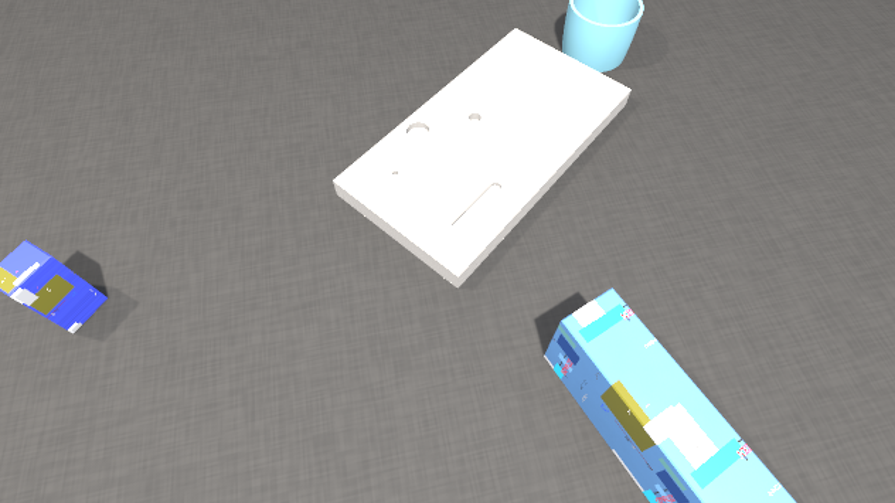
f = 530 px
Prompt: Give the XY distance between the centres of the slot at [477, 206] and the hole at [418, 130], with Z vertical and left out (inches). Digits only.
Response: 3.2

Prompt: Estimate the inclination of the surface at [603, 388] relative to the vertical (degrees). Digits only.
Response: 1

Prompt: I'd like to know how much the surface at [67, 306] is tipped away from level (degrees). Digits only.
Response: 90

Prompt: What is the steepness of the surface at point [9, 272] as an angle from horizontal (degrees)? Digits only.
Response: 0

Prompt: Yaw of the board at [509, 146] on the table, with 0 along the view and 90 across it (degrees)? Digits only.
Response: 41

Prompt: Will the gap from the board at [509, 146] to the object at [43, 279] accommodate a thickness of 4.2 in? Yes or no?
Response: yes

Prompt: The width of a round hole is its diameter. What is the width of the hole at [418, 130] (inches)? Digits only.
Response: 0.7

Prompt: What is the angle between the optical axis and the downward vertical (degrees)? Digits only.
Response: 28

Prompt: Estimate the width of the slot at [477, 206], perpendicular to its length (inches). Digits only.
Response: 0.3

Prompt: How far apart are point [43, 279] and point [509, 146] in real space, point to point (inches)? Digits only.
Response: 11.9

